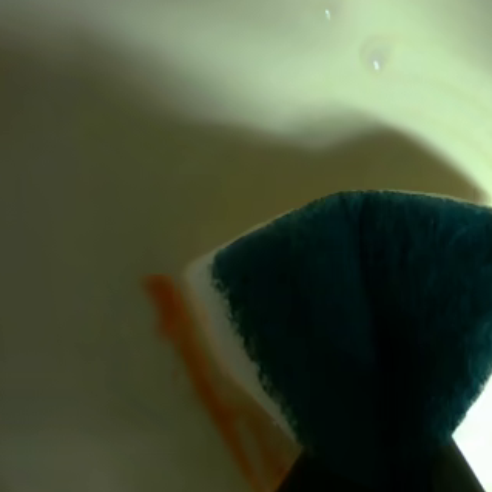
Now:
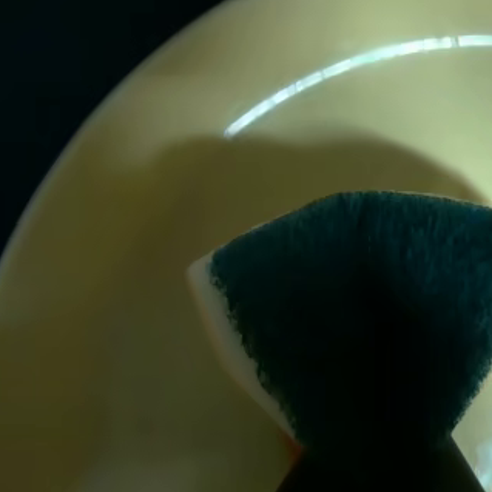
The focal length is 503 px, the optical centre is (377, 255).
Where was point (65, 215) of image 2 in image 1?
out of view
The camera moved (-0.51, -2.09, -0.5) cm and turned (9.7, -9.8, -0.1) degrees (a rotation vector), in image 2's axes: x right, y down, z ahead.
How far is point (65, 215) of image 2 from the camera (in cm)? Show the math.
Match in image 1: out of view, so can't triangulate
Depth ~ 8.1 cm
